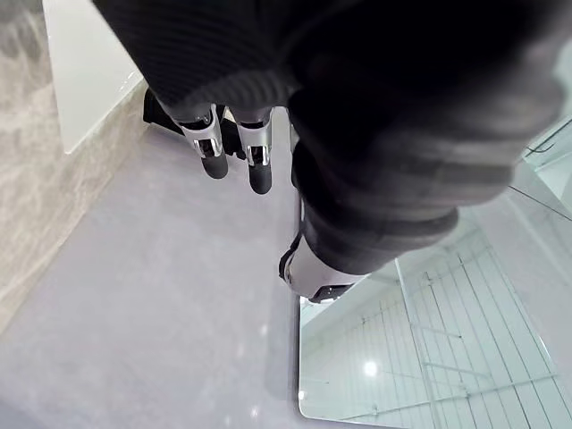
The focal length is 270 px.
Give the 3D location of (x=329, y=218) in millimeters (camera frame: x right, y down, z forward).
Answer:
(9, -1, 66)

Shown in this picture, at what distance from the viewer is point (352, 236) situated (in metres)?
0.07

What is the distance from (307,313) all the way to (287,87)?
390 millimetres

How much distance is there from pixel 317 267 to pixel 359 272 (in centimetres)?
1.3

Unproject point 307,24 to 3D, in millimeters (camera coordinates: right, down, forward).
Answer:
(2, -35, 47)

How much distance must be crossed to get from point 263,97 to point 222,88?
0.037ft

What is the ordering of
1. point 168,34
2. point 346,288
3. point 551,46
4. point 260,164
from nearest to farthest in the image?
point 551,46 → point 168,34 → point 346,288 → point 260,164

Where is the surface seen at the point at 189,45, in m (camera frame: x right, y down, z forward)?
(-0.024, -0.041, 0.061)

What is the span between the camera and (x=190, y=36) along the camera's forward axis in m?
0.06

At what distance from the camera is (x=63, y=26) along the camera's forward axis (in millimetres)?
181

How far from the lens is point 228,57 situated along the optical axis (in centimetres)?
6.2

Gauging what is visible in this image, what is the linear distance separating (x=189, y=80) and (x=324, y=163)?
4.5cm

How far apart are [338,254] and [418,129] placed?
1.51 inches

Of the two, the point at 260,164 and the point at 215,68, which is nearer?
the point at 215,68

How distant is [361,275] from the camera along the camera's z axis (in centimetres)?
8.6

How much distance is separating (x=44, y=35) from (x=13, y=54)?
3.1 centimetres

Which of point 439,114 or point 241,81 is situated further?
point 241,81

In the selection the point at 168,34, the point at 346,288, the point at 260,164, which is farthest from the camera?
the point at 260,164

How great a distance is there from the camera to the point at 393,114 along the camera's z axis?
0.05 metres

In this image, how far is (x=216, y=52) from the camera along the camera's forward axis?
0.202 ft

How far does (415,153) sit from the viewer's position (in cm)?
5.0

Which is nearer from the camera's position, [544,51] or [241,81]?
[544,51]

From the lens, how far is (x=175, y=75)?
0.07m
